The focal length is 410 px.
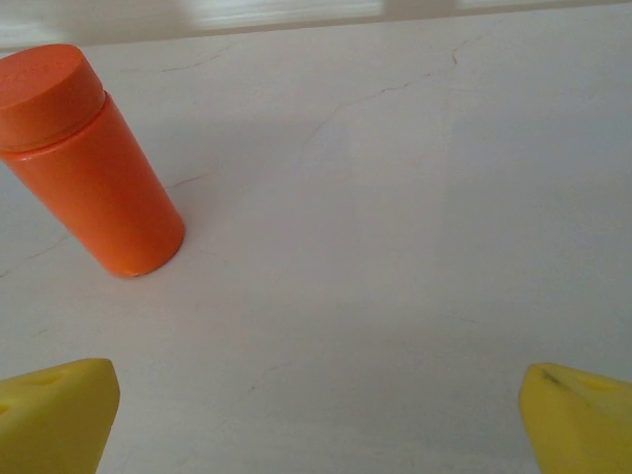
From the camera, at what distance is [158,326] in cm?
20.3

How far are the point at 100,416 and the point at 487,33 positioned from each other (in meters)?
0.38

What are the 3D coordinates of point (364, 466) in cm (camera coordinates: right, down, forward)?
(1.8, 8.5, 15.1)

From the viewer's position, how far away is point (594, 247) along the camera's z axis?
0.20m

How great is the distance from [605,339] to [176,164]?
0.27 meters

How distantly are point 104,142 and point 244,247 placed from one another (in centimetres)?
8.8

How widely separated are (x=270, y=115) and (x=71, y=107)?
16.7cm

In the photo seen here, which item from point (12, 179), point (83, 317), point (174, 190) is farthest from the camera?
point (12, 179)

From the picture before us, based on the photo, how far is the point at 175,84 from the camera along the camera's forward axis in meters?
0.36

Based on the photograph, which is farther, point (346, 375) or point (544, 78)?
point (544, 78)

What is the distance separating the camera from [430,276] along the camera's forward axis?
0.20 metres

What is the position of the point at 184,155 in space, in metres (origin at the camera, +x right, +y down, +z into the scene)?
(-0.095, -0.059, 0.291)

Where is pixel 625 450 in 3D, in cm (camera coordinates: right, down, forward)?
(4.9, 3.4, 6.4)

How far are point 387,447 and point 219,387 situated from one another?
75mm

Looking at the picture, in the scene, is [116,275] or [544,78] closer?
[116,275]

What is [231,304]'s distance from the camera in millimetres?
204

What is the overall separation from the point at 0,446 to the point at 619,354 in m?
0.20

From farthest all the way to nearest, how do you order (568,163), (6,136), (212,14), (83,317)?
(212,14), (568,163), (83,317), (6,136)

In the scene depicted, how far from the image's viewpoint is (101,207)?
18.6 centimetres

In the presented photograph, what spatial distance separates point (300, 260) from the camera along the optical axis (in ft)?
0.71

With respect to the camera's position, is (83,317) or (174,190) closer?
(83,317)

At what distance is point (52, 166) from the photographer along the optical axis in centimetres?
16.4

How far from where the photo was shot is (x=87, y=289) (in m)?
0.22
